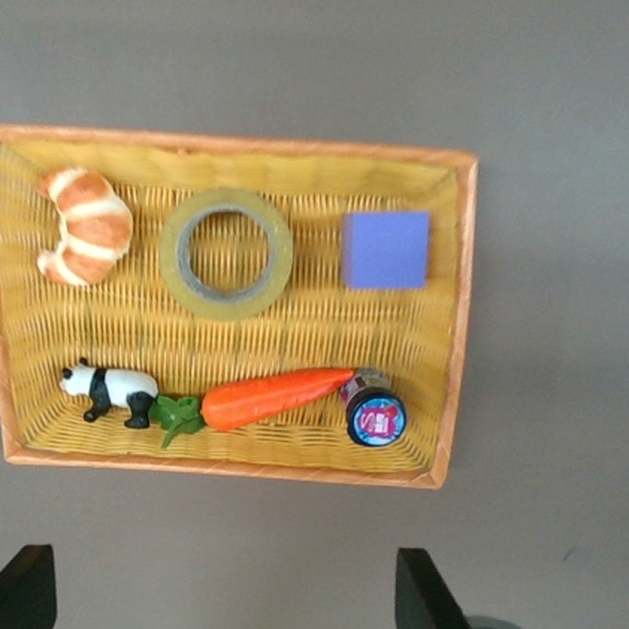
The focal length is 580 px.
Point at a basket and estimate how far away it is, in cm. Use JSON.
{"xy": [126, 323], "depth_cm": 54.3}
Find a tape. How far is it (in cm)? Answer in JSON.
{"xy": [212, 304], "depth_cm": 49.1}
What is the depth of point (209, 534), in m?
0.595
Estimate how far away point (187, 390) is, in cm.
55.9
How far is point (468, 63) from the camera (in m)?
0.493
